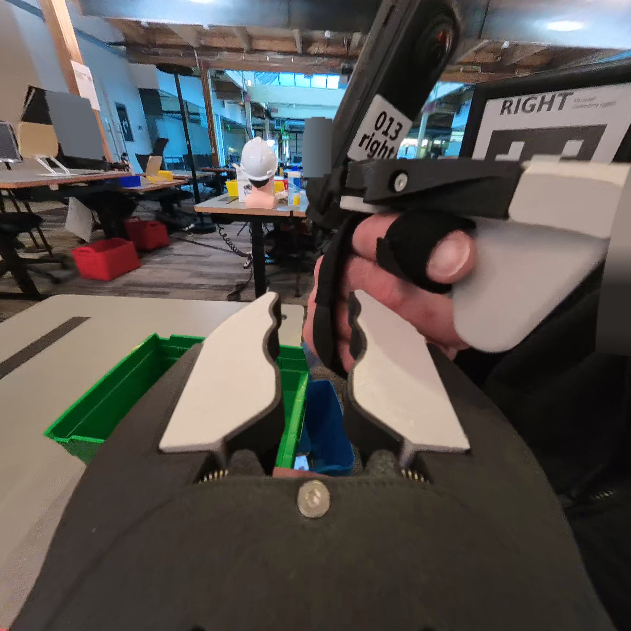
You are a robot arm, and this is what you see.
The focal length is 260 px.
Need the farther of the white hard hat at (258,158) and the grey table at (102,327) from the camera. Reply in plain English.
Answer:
The white hard hat lies farther out.
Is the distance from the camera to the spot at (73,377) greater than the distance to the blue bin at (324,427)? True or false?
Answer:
false
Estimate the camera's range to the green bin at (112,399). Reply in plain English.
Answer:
It's roughly 16 inches from the lens.
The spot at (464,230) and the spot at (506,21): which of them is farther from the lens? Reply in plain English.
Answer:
The spot at (506,21), by depth.
